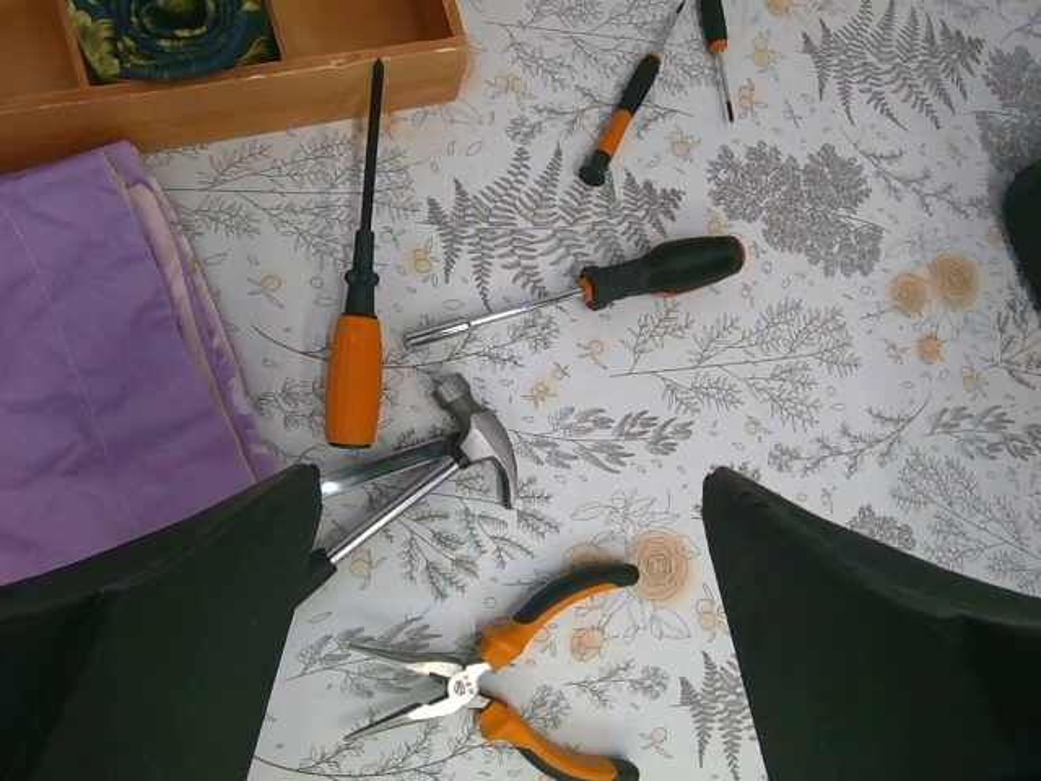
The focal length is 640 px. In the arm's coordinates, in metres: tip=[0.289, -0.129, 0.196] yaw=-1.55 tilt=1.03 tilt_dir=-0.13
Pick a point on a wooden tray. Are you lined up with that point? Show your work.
Wooden tray: pixel (59, 114)
Spot straight below the gripper: (431, 482)
Error right in the picture ≈ -0.166 m
Error up in the picture ≈ 0.155 m
Picture right, in the arm's axes = (cos(yaw), sin(yaw)) = (cos(-1.55), sin(-1.55)) = (0.021, -1.000)
Picture up, in the arm's axes = (-sin(yaw), cos(yaw)) = (1.000, 0.021)
Move = error right × picture right + error up × picture up = -0.166 × (0.021, -1.000) + 0.155 × (1.000, 0.021) = (0.152, 0.169) m
Target = tip + move = (0.289, -0.129) + (0.152, 0.169) = (0.441, 0.040) m
Length of the move = √(0.152² + 0.169²) = 0.227 m
Lined up (within 0.02 m)? 0.227 ≥ 0.02, so no
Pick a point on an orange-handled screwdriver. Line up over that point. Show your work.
Orange-handled screwdriver: pixel (352, 391)
Spot straight below the gripper: (431, 482)
Error right in the picture ≈ -0.039 m
Error up in the picture ≈ 0.043 m
Picture right, in the arm's axes = (cos(yaw), sin(yaw)) = (cos(-1.55), sin(-1.55)) = (0.021, -1.000)
Picture up, in the arm's axes = (-sin(yaw), cos(yaw)) = (1.000, 0.021)
Move = error right × picture right + error up × picture up = -0.039 × (0.021, -1.000) + 0.043 × (1.000, 0.021) = (0.042, 0.040) m
Target = tip + move = (0.289, -0.129) + (0.042, 0.040) = (0.331, -0.089) m
Length of the move = √(0.042² + 0.040²) = 0.058 m
Lined up before the move (within 0.02 m)? 0.058 ≥ 0.02, so no
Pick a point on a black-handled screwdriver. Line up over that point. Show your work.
Black-handled screwdriver: pixel (677, 267)
Spot straight below the gripper: (431, 482)
Error right in the picture ≈ 0.128 m
Error up in the picture ≈ 0.116 m
Picture right, in the arm's axes = (cos(yaw), sin(yaw)) = (cos(-1.55), sin(-1.55)) = (0.021, -1.000)
Picture up, in the arm's axes = (-sin(yaw), cos(yaw)) = (1.000, 0.021)
Move = error right × picture right + error up × picture up = 0.128 × (0.021, -1.000) + 0.116 × (1.000, 0.021) = (0.119, -0.126) m
Target = tip + move = (0.289, -0.129) + (0.119, -0.126) = (0.408, -0.255) m
Length of the move = √(0.119² + (-0.126)²) = 0.173 m
Lined up before the move (within 0.02 m)? 0.173 ≥ 0.02, so no
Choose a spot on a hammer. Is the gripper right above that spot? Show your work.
Hammer: pixel (482, 440)
Spot straight below the gripper: (431, 482)
Error right in the picture ≈ 0.024 m
Error up in the picture ≈ 0.021 m
Picture right, in the arm's axes = (cos(yaw), sin(yaw)) = (cos(-1.55), sin(-1.55)) = (0.021, -1.000)
Picture up, in the arm's axes = (-sin(yaw), cos(yaw)) = (1.000, 0.021)
Move = error right × picture right + error up × picture up = 0.024 × (0.021, -1.000) + 0.021 × (1.000, 0.021) = (0.022, -0.024) m
Target = tip + move = (0.289, -0.129) + (0.022, -0.024) = (0.311, -0.153) m
Length of the move = √(0.022² + (-0.024)²) = 0.033 m
Lined up (within 0.02 m)? 0.033 ≥ 0.02, so no
